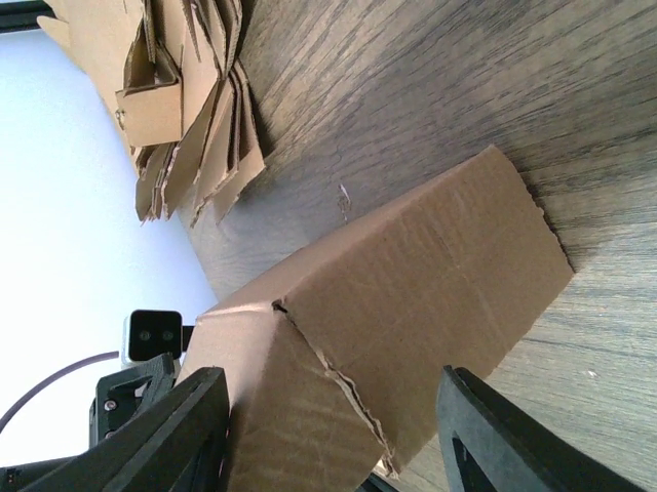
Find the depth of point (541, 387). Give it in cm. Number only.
16.6
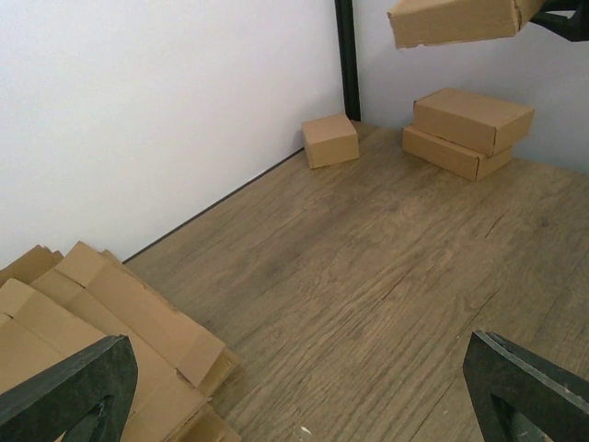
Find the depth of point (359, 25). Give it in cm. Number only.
83.0
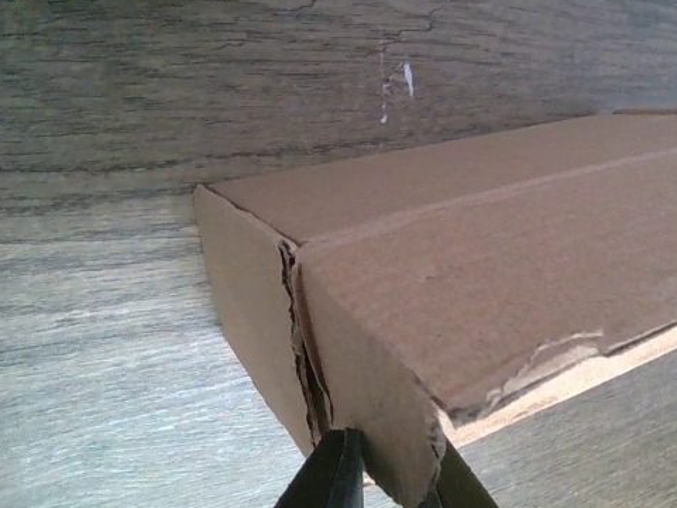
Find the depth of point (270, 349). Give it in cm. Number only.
13.2
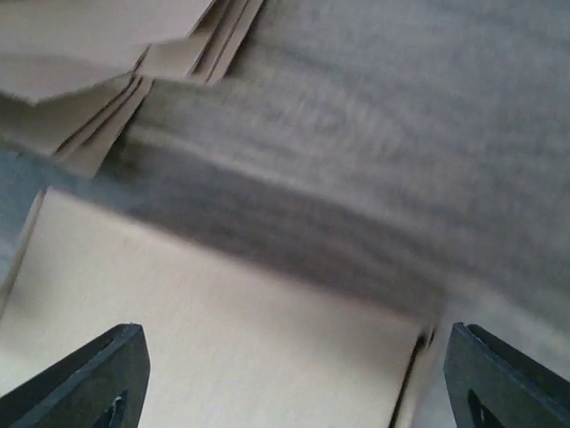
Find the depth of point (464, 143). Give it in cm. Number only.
17.7
